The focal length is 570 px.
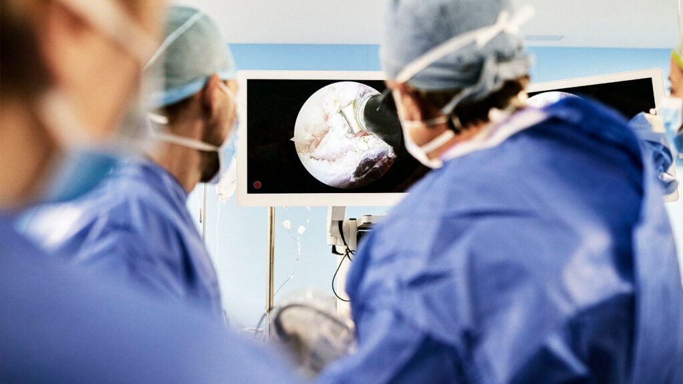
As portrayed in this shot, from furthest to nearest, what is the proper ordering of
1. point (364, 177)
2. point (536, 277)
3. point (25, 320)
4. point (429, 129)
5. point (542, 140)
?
point (364, 177) → point (429, 129) → point (542, 140) → point (536, 277) → point (25, 320)

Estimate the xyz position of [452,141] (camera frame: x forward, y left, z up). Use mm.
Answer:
(1067, -207, 95)

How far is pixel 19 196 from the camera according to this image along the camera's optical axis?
29 centimetres

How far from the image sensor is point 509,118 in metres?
0.96

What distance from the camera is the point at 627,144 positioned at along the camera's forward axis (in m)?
0.88

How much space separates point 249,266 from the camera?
4227 mm

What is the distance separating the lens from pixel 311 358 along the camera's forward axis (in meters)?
0.77

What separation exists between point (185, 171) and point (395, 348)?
0.52m

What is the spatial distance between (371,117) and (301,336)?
1.29 m

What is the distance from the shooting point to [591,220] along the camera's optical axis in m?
0.78

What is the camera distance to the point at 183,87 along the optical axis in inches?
38.4

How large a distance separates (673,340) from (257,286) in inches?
142

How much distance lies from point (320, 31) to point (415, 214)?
147 inches

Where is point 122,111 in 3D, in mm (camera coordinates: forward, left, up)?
(363, 139, 51)

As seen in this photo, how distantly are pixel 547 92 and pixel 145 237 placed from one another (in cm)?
170

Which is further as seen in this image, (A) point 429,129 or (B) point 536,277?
(A) point 429,129

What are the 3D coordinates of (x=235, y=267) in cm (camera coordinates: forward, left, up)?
(422, 78, -56)

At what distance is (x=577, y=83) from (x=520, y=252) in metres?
1.51

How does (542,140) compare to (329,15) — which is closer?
(542,140)

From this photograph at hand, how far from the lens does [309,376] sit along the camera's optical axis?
73 cm

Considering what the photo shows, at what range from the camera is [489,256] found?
2.45 feet

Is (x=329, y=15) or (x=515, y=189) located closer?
(x=515, y=189)

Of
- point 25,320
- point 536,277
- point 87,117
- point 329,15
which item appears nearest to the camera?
point 25,320
